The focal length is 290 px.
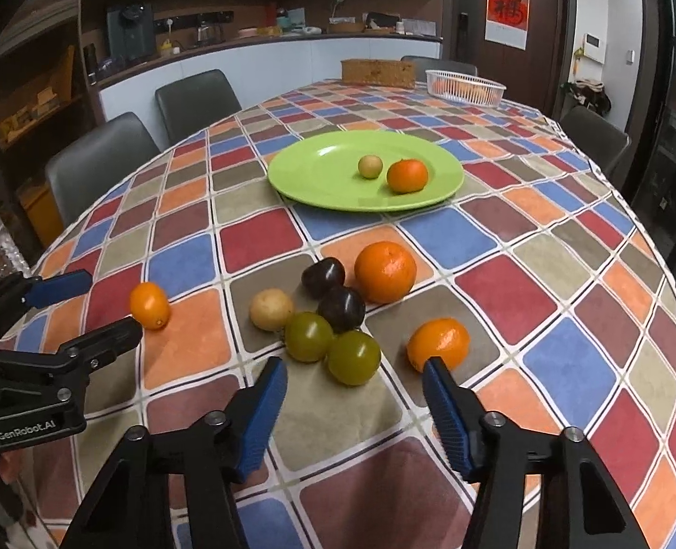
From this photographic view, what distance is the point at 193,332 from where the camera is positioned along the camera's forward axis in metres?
0.18

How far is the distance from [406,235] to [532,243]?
0.415ft

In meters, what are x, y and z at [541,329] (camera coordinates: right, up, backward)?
(0.143, -0.038, -0.166)

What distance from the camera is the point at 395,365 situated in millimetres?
158

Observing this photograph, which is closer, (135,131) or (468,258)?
(468,258)

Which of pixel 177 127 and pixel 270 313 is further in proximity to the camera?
pixel 177 127

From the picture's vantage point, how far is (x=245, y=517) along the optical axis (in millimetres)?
100

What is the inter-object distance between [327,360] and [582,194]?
1.450ft

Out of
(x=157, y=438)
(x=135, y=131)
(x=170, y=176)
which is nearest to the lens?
(x=157, y=438)

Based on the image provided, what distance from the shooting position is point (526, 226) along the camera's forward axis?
0.816 feet

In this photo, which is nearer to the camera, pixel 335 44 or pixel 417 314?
pixel 417 314

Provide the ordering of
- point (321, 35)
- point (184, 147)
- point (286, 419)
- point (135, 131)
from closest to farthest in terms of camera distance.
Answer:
point (286, 419) → point (184, 147) → point (135, 131) → point (321, 35)

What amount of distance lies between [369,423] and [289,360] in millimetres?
59

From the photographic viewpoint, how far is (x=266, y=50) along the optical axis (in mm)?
1234

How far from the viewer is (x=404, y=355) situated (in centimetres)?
16.3

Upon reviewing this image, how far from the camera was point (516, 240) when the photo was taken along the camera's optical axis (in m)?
0.23

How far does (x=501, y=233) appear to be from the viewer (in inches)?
9.49

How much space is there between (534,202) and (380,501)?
34.4 centimetres

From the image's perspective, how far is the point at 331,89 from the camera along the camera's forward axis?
2.663ft

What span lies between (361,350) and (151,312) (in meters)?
0.15

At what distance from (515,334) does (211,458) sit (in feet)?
0.61

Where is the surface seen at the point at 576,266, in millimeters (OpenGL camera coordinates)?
(226, 10, -207)

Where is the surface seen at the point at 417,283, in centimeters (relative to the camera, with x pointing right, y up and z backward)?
(5.6, -0.7, -20.1)
